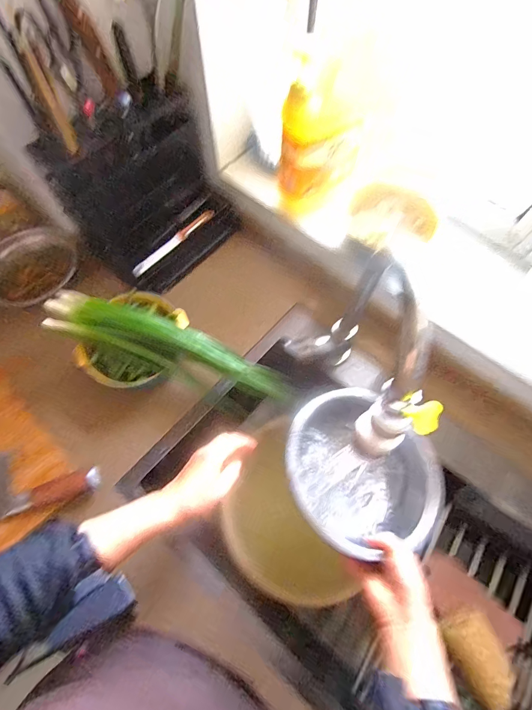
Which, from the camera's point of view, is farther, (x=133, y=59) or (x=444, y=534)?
(x=444, y=534)

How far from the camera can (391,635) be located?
35.8cm

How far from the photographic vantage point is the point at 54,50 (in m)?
0.41

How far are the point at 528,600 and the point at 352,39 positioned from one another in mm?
994

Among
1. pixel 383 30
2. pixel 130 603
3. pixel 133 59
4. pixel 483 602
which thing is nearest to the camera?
pixel 130 603

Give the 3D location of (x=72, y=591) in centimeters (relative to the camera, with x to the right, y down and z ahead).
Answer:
(-17.4, 21.3, 30.7)

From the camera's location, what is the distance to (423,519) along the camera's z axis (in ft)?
1.54

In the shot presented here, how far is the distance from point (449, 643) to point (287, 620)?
23.2 centimetres

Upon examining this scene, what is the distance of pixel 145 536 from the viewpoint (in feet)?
1.17

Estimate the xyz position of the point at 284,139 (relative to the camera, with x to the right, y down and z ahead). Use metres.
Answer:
(0.029, -0.326, 0.515)

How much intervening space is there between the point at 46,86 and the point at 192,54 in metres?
0.22

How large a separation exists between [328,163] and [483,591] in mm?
730

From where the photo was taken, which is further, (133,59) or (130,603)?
(133,59)

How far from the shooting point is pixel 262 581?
562mm

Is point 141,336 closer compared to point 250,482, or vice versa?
point 141,336

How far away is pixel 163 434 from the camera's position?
559 mm

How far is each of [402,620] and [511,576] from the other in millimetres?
318

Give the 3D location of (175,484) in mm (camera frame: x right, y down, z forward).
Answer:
(-106, 151, 396)

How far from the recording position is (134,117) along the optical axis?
54.0cm

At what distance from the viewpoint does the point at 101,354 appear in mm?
519

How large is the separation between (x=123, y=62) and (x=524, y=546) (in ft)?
3.13

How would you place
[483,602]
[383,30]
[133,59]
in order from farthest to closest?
[383,30] → [483,602] → [133,59]

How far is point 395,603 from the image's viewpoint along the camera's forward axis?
0.38 meters
